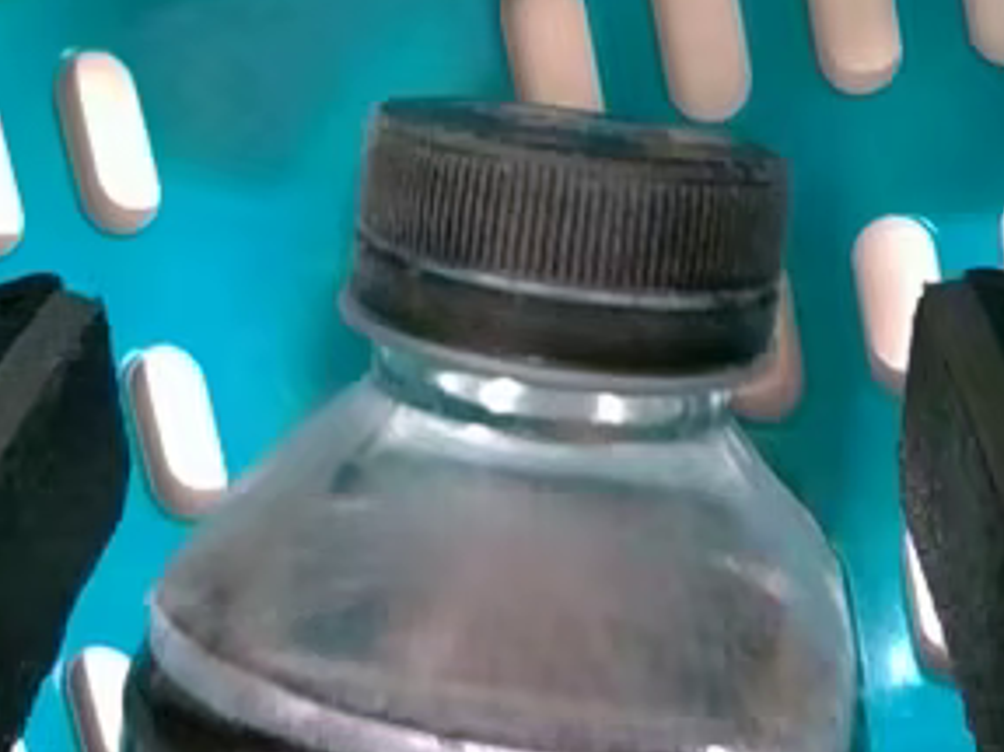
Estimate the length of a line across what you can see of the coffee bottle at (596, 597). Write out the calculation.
Physical size ≈ 6.2 cm
Edges: (169, 566), (853, 617)
Apparent size = √((853 − 169)² + (617 − 566)²) = 686 px
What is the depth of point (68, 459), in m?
0.108
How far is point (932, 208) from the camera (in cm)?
16.4
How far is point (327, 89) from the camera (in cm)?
16.6
